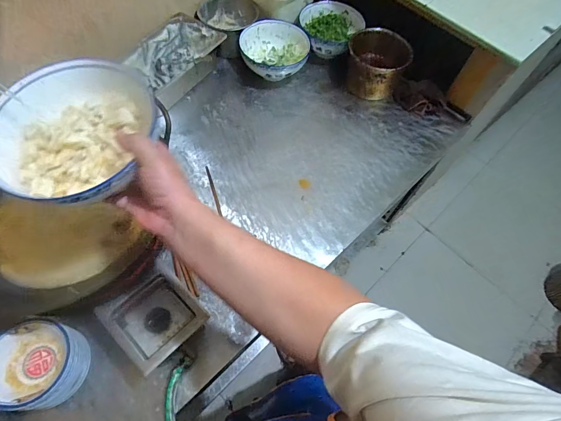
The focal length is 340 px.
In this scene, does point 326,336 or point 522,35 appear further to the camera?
point 522,35

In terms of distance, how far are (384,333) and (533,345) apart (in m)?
1.593

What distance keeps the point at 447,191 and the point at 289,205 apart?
1377 millimetres

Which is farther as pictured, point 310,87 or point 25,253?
point 310,87

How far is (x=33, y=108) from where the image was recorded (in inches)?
17.01

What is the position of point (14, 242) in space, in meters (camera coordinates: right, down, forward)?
(-0.441, 0.053, 0.562)

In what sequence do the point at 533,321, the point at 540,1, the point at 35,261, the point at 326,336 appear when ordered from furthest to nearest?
the point at 533,321 → the point at 540,1 → the point at 35,261 → the point at 326,336

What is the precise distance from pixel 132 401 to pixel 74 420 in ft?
0.327

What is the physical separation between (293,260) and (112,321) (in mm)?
365

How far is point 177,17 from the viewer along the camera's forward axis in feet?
3.150

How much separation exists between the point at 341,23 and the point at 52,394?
1.137 meters

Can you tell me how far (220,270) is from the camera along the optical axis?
36.4 cm

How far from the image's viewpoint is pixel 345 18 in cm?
104.3

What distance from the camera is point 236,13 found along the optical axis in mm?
1032

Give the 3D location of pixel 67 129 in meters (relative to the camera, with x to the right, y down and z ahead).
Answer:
(-0.273, -0.103, 0.435)

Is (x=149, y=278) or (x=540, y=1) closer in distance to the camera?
(x=149, y=278)

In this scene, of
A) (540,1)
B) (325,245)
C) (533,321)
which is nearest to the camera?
(325,245)

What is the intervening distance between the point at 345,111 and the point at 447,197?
1.182 meters

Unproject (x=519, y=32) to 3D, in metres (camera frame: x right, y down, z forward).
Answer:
(0.591, -0.441, 0.841)

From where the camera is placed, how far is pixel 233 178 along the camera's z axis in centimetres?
84.3

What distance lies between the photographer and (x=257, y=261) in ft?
1.193

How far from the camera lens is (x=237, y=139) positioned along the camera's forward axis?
90.1 cm

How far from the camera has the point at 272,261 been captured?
1.202 feet
